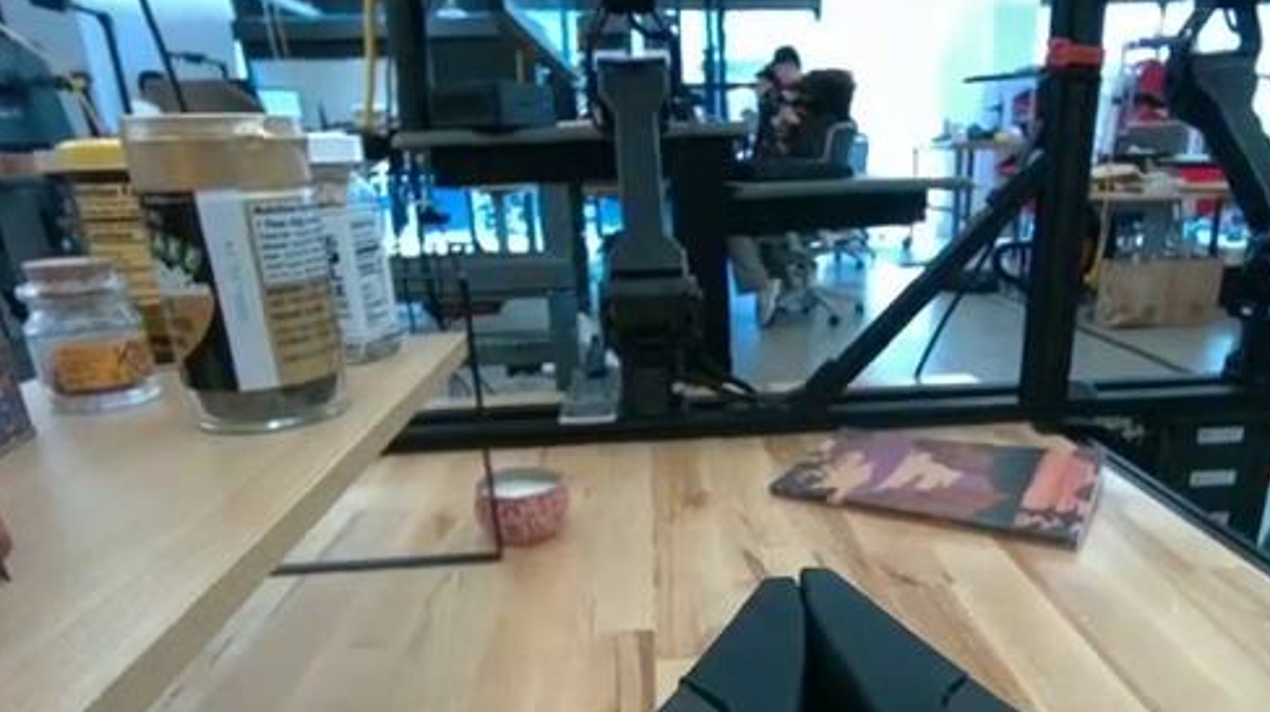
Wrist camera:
If the book @ (1010, 491) started tipping sideways toward the tan-lidded jar @ (220, 168), which side of the book @ (1010, 491), right or left as the camera sees it, would need a brace?
Left
Pulling the book @ (1010, 491) toward the side edge of the photo it's farthest from: left or right?
Left
Rotating the picture 90 degrees counterclockwise, which would sit farther right, the tan-lidded jar @ (220, 168) or the book @ (1010, 491)?
The book
Cutting a taut straight cable from the camera to each object, which object, the tan-lidded jar @ (220, 168) or the book @ (1010, 491), gets the shorter cable?
The tan-lidded jar
With focus locked on the book @ (1010, 491), does the tan-lidded jar @ (220, 168) sit in front of the focus or behind the focus?
In front of the focus
